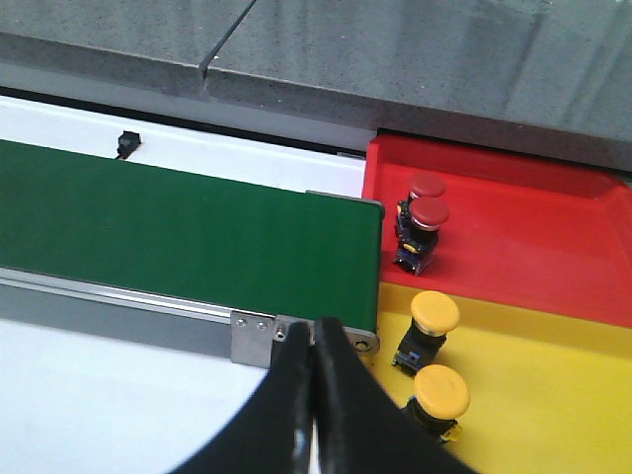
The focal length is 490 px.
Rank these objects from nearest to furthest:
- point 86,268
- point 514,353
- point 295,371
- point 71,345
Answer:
point 295,371, point 86,268, point 71,345, point 514,353

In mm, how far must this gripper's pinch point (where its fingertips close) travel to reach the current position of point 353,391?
36

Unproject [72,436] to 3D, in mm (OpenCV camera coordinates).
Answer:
(-173, 152, 354)

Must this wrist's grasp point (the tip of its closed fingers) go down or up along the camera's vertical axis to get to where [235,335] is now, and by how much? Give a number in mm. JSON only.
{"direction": "down", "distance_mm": 54}

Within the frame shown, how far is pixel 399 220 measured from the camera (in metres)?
0.53

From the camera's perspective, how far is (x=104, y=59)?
1.966 ft

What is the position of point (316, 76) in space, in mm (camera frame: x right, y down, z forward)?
(4, -184, 602)

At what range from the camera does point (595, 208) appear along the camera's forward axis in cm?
61.6

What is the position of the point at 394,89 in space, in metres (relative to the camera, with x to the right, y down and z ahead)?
(0.100, -0.168, 0.601)

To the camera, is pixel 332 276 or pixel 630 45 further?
pixel 630 45

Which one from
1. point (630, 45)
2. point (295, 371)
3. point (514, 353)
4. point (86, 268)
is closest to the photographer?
point (295, 371)

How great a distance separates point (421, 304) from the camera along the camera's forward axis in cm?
38.0

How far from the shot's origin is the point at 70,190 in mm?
442

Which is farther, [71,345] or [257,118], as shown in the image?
[257,118]

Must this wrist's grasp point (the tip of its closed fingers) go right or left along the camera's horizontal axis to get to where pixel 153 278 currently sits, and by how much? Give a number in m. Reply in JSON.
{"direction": "left", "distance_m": 0.126}

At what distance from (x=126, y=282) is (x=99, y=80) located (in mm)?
366

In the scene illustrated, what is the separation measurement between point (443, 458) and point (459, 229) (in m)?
0.52

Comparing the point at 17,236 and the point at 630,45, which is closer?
the point at 17,236

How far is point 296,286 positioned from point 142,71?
1.233 ft

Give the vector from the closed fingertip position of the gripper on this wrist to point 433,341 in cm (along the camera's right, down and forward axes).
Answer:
(9.1, 5.9, 26.6)

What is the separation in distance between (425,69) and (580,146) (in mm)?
214

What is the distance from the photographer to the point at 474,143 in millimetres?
600

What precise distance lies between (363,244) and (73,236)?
24.4cm

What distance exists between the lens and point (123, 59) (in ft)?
1.95

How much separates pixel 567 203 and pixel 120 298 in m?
0.54

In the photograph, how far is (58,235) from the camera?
0.40 meters

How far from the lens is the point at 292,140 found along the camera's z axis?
25.67 inches
